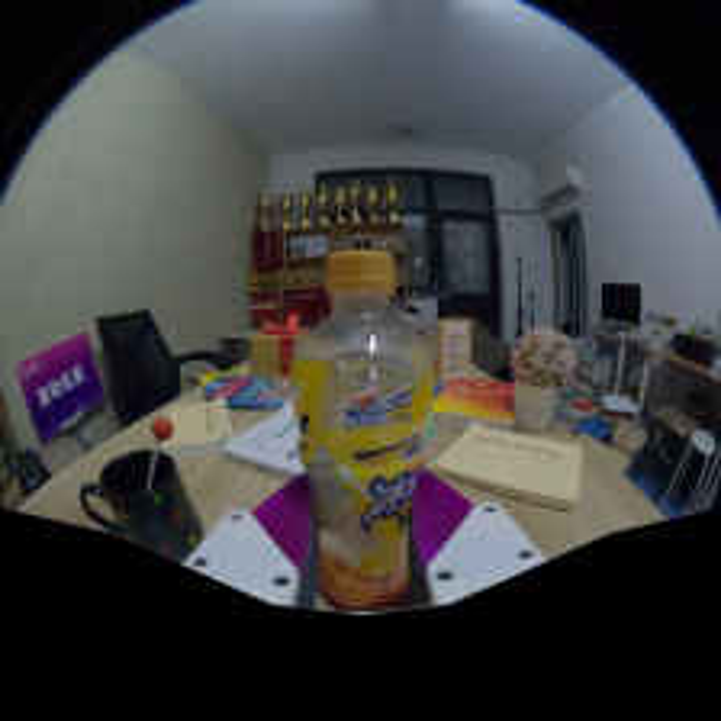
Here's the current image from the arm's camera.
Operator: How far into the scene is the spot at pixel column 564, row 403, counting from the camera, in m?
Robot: Approximately 1.57m.
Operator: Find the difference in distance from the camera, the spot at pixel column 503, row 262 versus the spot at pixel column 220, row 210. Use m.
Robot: Approximately 0.88m.
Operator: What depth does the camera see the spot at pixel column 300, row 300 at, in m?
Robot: Approximately 3.09m.
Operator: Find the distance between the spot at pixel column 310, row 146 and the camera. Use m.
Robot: Approximately 2.84m.
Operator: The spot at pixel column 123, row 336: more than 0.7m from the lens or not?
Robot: Yes.
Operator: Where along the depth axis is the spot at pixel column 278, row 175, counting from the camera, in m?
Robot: Approximately 3.07m.
